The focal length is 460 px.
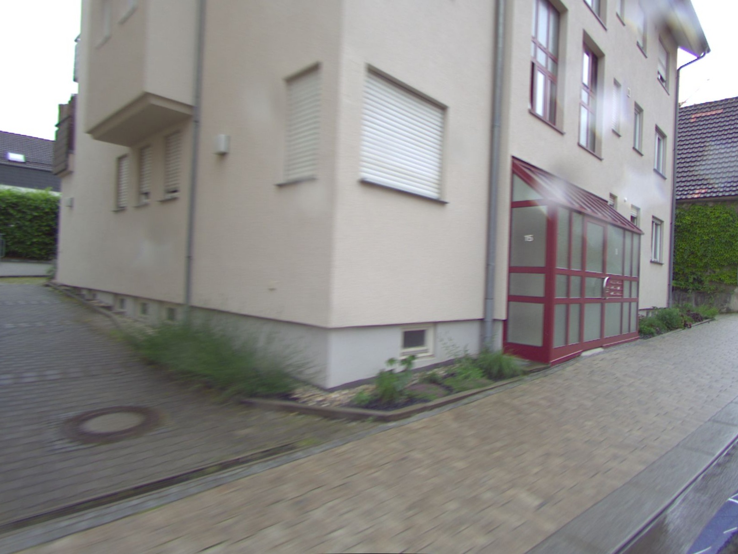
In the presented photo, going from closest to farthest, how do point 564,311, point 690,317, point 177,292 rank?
point 564,311, point 177,292, point 690,317

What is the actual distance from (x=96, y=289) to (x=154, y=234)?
3.77 metres

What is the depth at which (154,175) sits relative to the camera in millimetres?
8215

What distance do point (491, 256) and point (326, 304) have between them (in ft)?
10.0

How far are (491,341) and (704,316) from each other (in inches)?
399

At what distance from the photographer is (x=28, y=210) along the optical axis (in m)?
18.1

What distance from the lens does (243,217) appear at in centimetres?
598

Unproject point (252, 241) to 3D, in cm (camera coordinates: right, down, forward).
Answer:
(-147, -43, 581)

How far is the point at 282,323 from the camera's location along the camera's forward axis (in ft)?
17.7

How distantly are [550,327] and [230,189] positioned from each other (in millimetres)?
4790

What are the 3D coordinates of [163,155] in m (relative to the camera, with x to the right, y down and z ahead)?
(-3.58, -2.03, 8.00)

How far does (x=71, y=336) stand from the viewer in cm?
693

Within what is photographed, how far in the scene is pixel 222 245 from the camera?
635 centimetres

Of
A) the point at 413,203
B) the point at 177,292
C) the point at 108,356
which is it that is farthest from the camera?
the point at 177,292

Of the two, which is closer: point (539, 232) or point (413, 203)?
point (413, 203)

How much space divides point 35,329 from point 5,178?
120 feet

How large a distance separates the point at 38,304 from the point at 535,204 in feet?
32.5

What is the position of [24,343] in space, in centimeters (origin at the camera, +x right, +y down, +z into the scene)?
(-474, 88, 637)

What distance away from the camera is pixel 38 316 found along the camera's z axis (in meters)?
8.57

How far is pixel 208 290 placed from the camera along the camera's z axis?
6612 millimetres

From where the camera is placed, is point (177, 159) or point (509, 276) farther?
point (177, 159)

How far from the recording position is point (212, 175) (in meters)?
6.66

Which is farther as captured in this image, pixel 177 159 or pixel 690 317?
pixel 690 317
